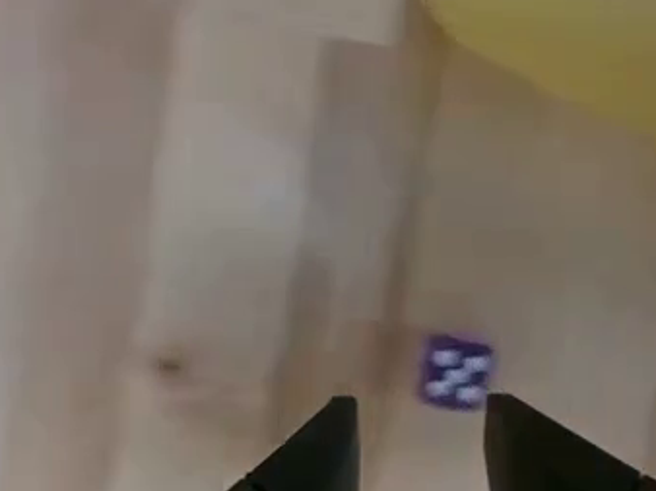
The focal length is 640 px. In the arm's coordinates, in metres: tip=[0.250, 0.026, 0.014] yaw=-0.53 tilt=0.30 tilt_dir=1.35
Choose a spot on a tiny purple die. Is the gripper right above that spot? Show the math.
Tiny purple die: at (455, 369)
Spot straight below the gripper: (434, 408)
Gap right in the picture ≈ 0.004 m
Gap up in the picture ≈ 0.008 m
Picture right, in the arm's axes = (cos(yaw), sin(yaw)) = (cos(-0.53), sin(-0.53)) = (0.863, -0.506)
Picture up, in the arm's axes = (-sin(yaw), cos(yaw)) = (0.506, 0.863)
Move = gap right × picture right + gap up × picture up = 0.004 × (0.863, -0.506) + 0.008 × (0.506, 0.863) = (0.008, 0.005) m
Goal = tip + move = (0.250, 0.026) + (0.008, 0.005) = (0.258, 0.031) m
Length of the move = √(0.008² + 0.005²) = 0.009 m
Lined up (within 0.02 m)? 0.009 < 0.02, so yes
